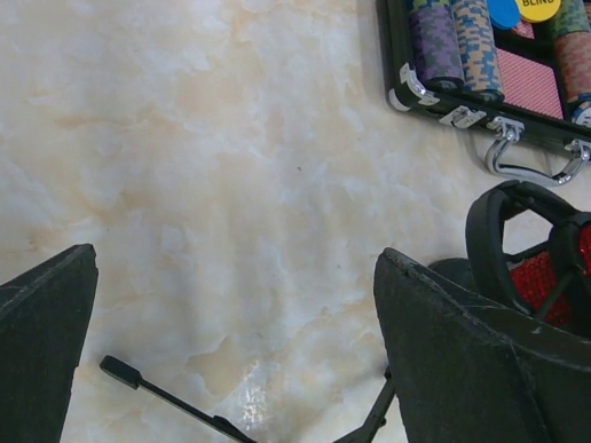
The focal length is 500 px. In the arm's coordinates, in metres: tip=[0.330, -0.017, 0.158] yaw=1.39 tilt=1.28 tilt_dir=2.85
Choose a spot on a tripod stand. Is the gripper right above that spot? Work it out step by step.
Tripod stand: at (112, 365)
Where the gripper would land: (135, 324)
Offset right in the image: about -0.011 m
Offset up in the image: about -0.022 m
Image right, in the arm's axes = (cos(yaw), sin(yaw)) = (cos(1.39), sin(1.39)) = (0.180, 0.984)
Image up, in the arm's axes = (-sin(yaw), cos(yaw)) = (-0.984, 0.180)
Move = offset right * image right + offset up * image up = -0.011 * (0.180, 0.984) + (-0.022) * (-0.984, 0.180) = (0.020, -0.015) m
Target = tip + move = (0.330, -0.017) + (0.020, -0.015) = (0.350, -0.032) m
Length of the move = sqrt(0.020^2 + (-0.015)^2) = 0.025 m
Lined up (within 0.02 m)? 0.025 >= 0.02, so no
